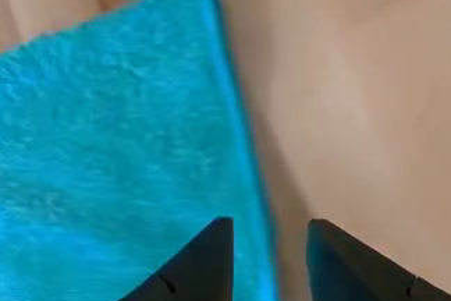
> How far apart sideways are the gripper tips and the teal-blue microfiber towel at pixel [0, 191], and in what direction in centimetres? Answer in a sentence.
The off-center distance of the teal-blue microfiber towel from the gripper centerline is 12.2 cm to the left.
> Report the distance the teal-blue microfiber towel lies ahead of the fingertips along the gripper's heading. Answer in centimetres. Answer in a sentence.
Counting only the direction the gripper points, the teal-blue microfiber towel is ahead of the jaw tips by 9.7 cm.
